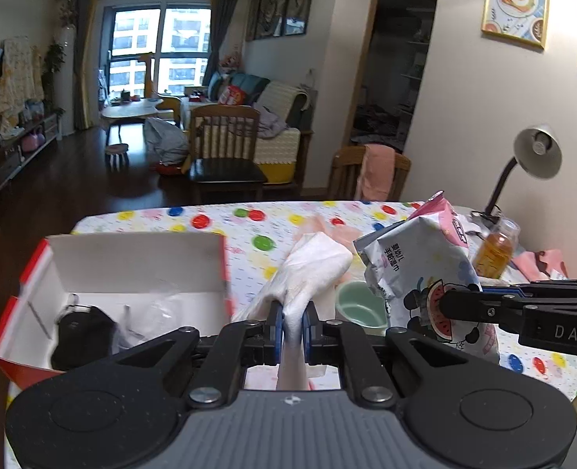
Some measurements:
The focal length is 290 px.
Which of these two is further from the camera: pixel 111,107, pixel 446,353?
Pixel 111,107
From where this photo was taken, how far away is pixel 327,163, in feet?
7.7 feet
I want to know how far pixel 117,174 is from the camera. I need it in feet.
8.0 feet
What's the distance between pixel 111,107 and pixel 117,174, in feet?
4.0 feet
